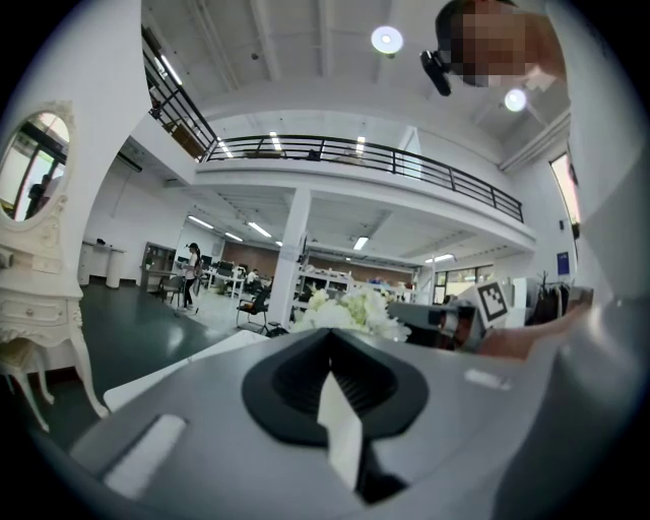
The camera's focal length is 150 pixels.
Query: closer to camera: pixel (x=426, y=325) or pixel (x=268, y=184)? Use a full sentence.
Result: Measured from the camera, the closer of pixel (x=426, y=325) and pixel (x=268, y=184) is pixel (x=426, y=325).
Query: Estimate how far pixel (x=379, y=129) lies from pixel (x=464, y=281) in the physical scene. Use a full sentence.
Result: The straight-line distance between pixel (x=464, y=281) and pixel (x=379, y=129) is 6.63 metres.
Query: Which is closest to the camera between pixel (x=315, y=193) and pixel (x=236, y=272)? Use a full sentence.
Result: Pixel (x=315, y=193) and pixel (x=236, y=272) differ in depth, and the closer of them is pixel (x=315, y=193).
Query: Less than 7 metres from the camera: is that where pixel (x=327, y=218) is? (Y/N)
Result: Y
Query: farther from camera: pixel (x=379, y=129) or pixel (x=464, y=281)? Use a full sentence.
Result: Checking pixel (x=379, y=129) against pixel (x=464, y=281), the farther from the camera turns out to be pixel (x=464, y=281).
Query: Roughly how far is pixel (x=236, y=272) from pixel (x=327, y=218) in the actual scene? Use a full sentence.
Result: The straight-line distance between pixel (x=236, y=272) and pixel (x=327, y=218) is 4.00 metres.
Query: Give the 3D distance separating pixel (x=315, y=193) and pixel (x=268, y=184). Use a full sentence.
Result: The actual distance between pixel (x=315, y=193) and pixel (x=268, y=184) is close to 0.76 metres.
